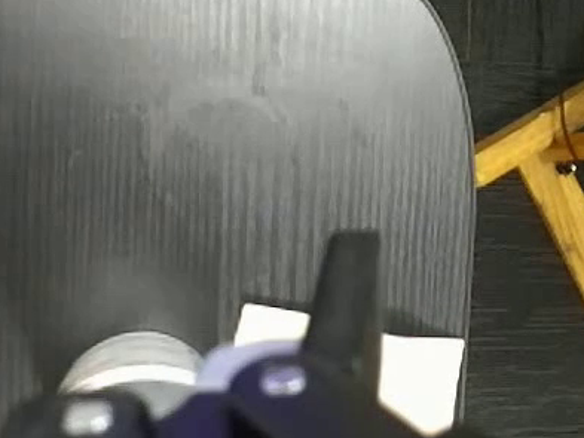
the point at <54, 388> further than 92 centimetres from cam
True or false?
Answer: False.
how far away is the point at <61, 205> from the camera in this shot
Answer: Approximately 48.1 centimetres.
How far away does the point at <393, 333> sit from the point where this was shot?
Answer: 51.8 centimetres or so.
Depth of the point at <287, 95> from the viewer?
Answer: Estimated at 48.9 centimetres.
What distance separates the point at <238, 325> from the camera?
Answer: It's about 50.2 centimetres away.
